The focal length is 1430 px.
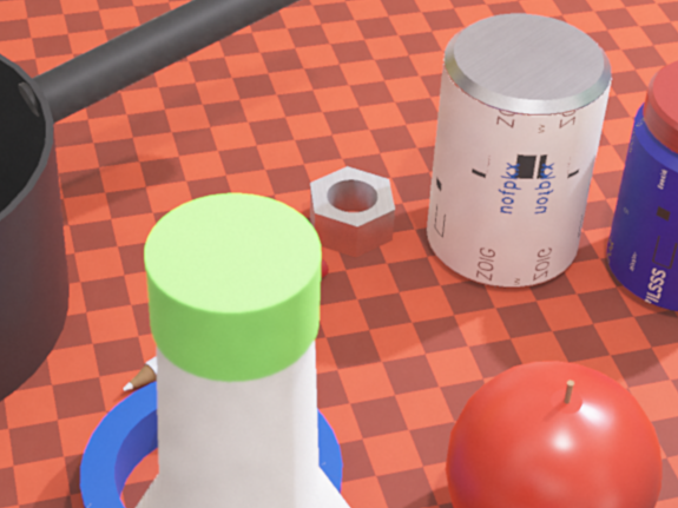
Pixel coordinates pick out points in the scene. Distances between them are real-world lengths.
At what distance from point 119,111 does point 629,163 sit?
0.279m

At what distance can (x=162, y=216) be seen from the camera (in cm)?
70.7

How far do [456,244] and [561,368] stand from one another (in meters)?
0.137

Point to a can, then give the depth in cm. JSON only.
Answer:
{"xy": [515, 147], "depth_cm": 61.5}

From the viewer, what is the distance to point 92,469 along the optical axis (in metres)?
0.560

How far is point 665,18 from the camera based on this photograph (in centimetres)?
85.2

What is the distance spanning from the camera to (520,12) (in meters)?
0.851

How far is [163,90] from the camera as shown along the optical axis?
2.568ft

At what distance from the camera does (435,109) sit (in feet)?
2.553

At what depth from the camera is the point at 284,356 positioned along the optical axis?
0.810 feet

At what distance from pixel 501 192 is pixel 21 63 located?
30.7cm

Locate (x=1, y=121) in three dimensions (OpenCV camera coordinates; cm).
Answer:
(-15.5, -6.1, 66.3)

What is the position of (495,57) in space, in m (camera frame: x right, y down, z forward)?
(0.068, -0.086, 0.624)

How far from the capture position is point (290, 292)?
9.41 inches

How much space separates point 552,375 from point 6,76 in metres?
0.279

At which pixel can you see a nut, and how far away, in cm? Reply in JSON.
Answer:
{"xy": [357, 198], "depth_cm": 70.8}
